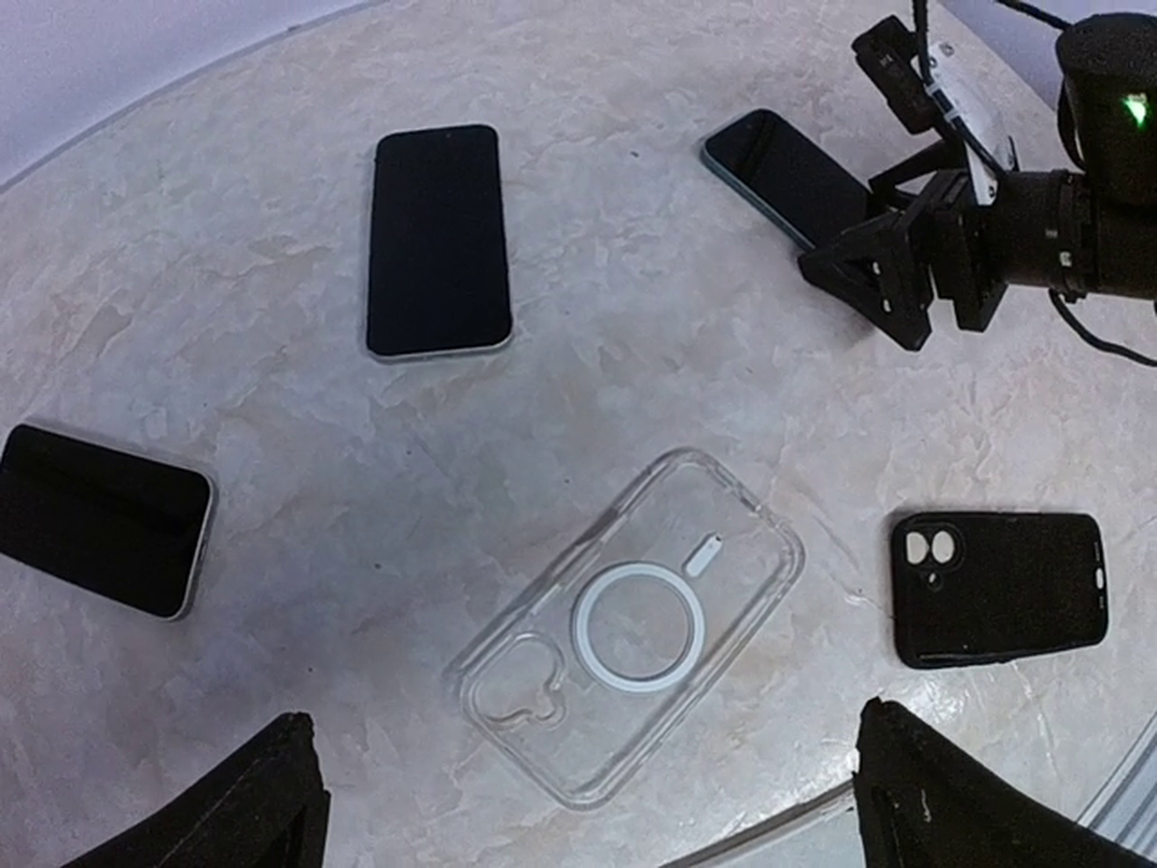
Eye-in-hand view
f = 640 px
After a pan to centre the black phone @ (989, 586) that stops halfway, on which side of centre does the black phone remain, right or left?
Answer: right
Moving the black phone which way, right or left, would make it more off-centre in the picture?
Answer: right
